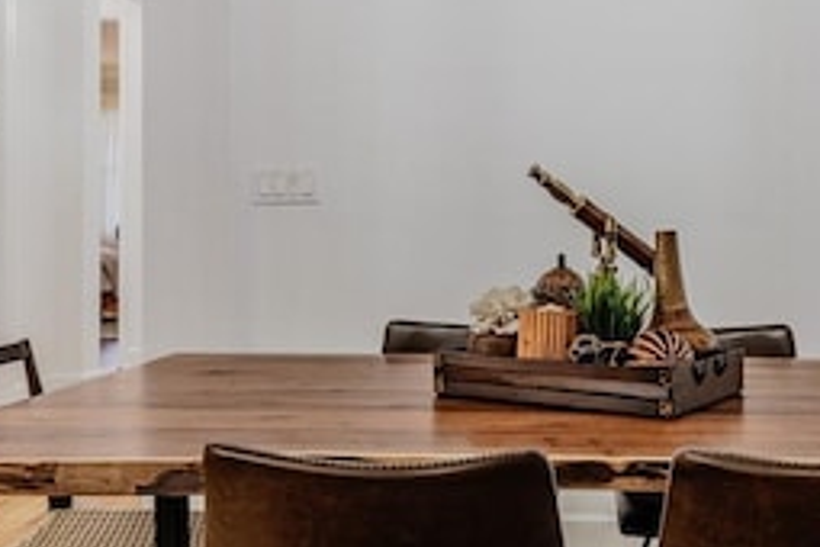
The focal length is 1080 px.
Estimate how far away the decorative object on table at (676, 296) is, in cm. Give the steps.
Opposite edges: (656, 230), (695, 348)
Real span ≈ 20.0 cm
Span in the image = √((695 − 656)² + (348 − 230)²) = 124 px
Depth = focal length × real span / span in the image = 1080 × 20.0 / 124 = 174.2 cm
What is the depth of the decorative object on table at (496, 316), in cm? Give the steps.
Opposite edges: (500, 285), (500, 356)
Real span ≈ 11.2 cm
Span in the image = 356 − 285 = 71 px
Depth = focal length × real span / span in the image = 1080 × 11.2 / 71 = 170.4 cm
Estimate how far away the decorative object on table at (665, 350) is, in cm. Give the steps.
Opposite edges: (627, 349), (696, 349)
Real span ≈ 10.5 cm
Span in the image = 696 − 627 = 69 px
Depth = focal length × real span / span in the image = 1080 × 10.5 / 69 = 164.3 cm
